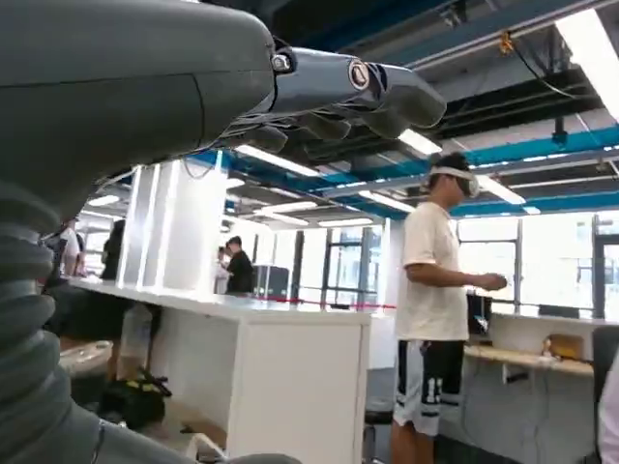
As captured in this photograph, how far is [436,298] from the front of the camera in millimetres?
1719

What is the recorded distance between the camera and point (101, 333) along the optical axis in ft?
3.139

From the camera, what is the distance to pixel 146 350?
0.973 m

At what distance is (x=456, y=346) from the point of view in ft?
5.713

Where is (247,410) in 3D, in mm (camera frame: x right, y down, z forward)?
(-65, 188, 438)

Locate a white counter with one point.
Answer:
[250,357]

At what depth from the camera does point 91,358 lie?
1.908ft

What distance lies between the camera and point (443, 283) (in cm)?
167.4

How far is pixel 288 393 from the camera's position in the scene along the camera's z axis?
46.6cm

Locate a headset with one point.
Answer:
(473, 185)

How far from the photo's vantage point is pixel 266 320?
449 millimetres
